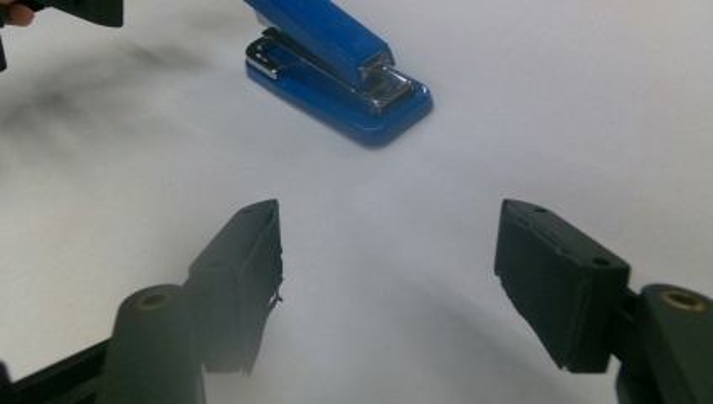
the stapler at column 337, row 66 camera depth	0.186 metres
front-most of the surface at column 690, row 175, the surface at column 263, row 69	the surface at column 690, row 175
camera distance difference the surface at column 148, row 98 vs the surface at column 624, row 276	0.187 metres
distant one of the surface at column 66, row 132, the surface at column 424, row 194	the surface at column 66, row 132
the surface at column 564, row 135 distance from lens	0.173 metres
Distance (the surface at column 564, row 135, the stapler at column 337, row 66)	0.116 metres
